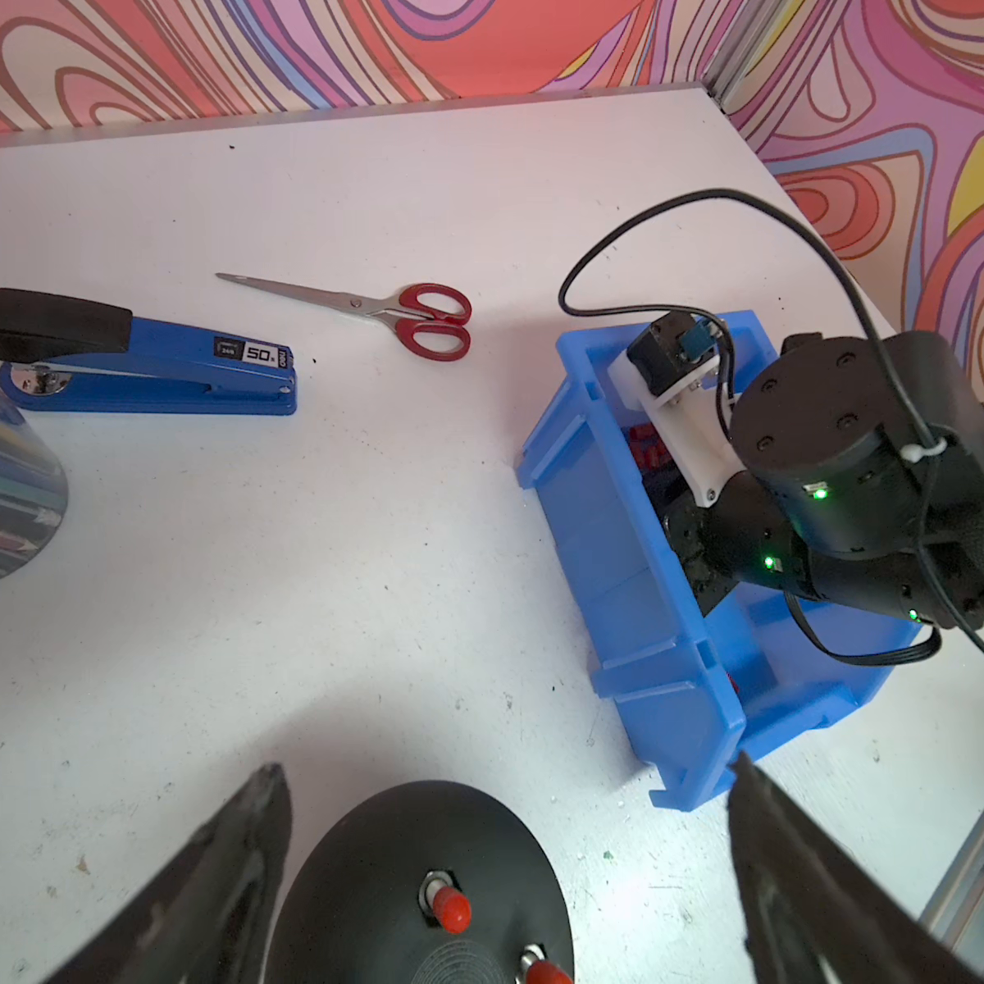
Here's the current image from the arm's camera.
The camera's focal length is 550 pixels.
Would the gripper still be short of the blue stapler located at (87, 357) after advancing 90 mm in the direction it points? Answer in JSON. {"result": true}
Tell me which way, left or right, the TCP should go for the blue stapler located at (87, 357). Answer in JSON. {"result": "left"}
